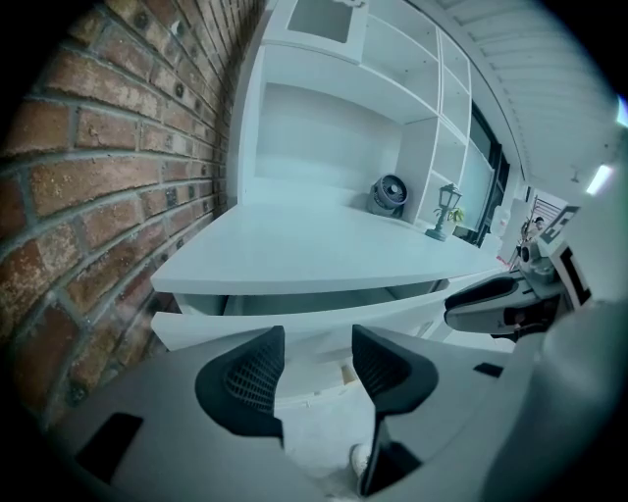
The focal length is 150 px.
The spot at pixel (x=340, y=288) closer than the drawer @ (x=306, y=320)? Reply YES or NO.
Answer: NO
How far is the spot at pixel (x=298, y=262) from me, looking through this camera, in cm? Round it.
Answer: 16 cm
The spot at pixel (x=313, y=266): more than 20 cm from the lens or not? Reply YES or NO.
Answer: NO
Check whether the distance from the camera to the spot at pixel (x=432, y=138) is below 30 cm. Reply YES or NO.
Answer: NO
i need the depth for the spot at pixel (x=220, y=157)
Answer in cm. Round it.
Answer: 48 cm
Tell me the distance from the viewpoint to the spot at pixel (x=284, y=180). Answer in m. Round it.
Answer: 0.59 m
